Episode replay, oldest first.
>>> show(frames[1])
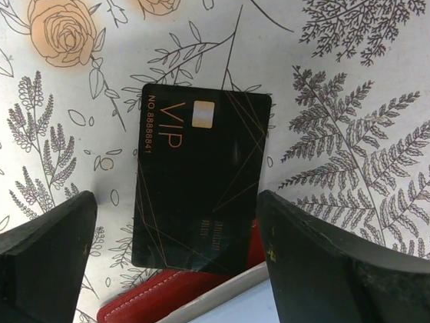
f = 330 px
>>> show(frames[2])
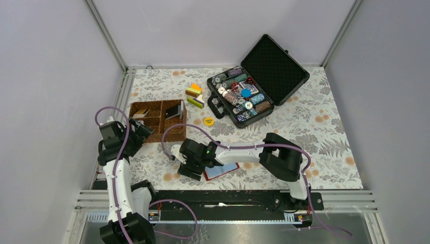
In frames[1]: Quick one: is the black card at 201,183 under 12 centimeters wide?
yes
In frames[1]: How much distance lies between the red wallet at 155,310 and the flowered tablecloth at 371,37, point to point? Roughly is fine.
16 centimeters
